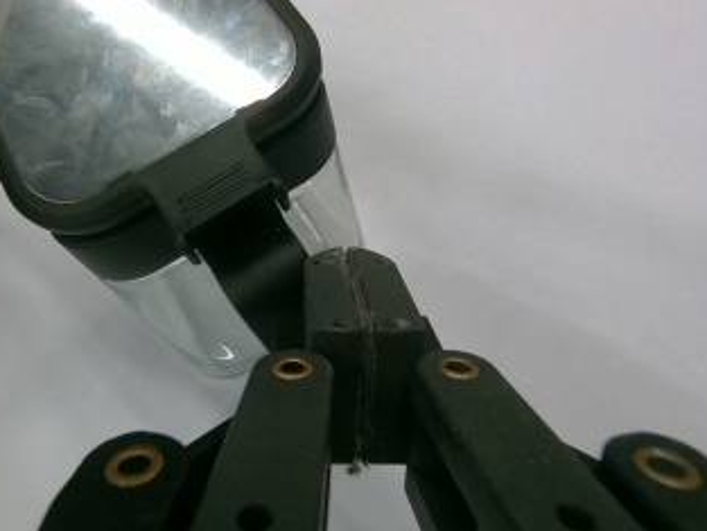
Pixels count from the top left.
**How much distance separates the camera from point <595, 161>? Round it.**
Point <595, 161> lies at roughly 19 cm from the camera.

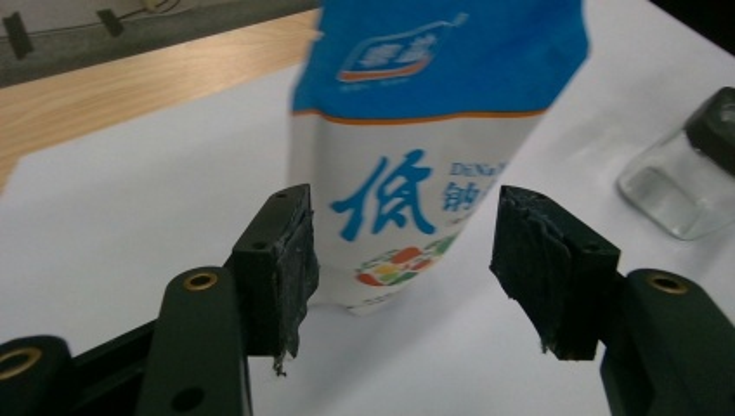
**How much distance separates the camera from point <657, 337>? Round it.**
Point <657, 337> lies at roughly 6 cm from the camera.

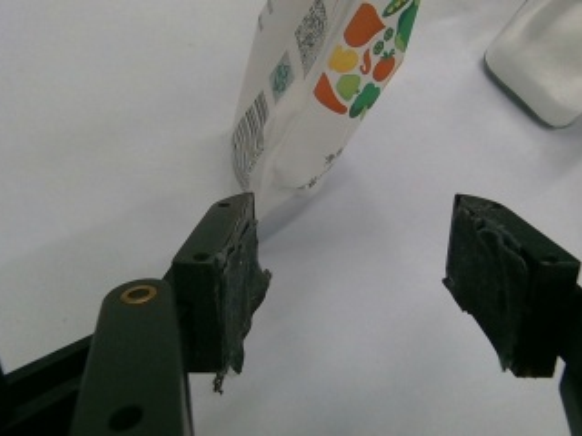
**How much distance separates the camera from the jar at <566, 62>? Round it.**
The jar at <566, 62> lies at roughly 21 cm from the camera.

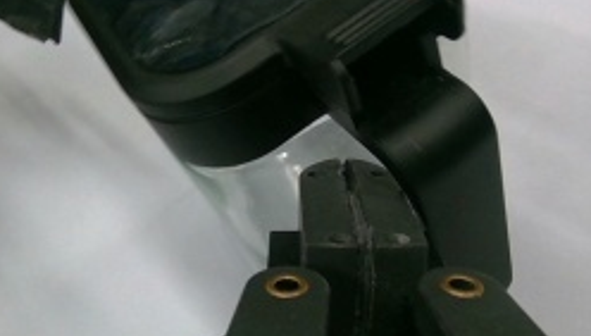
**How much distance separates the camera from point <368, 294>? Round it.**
Point <368, 294> lies at roughly 8 cm from the camera.

